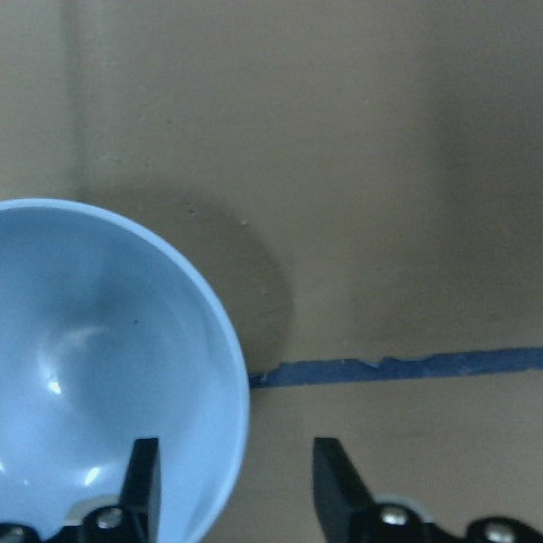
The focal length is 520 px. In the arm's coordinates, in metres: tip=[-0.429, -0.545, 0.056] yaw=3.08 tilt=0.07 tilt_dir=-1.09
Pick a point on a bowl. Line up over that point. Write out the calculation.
Bowl: at (37, 334)
Spot straight below the gripper: (240, 445)
Offset right in the picture: about -0.081 m
Offset up in the picture: about 0.032 m
Picture right, in the arm's axes = (cos(yaw), sin(yaw)) = (cos(3.08), sin(3.08)) = (-0.998, 0.062)
Picture up, in the arm's axes = (-sin(yaw), cos(yaw)) = (-0.062, -0.998)
Move = offset right * picture right + offset up * picture up = -0.081 * (-0.998, 0.062) + 0.032 * (-0.062, -0.998) = (0.079, -0.037) m
Goal = tip + move = (-0.429, -0.545) + (0.079, -0.037) = (-0.350, -0.582) m
Length of the move = sqrt(0.079^2 + (-0.037)^2) = 0.087 m
Lined up before the move (within 0.02 m)? 0.087 >= 0.02, so no
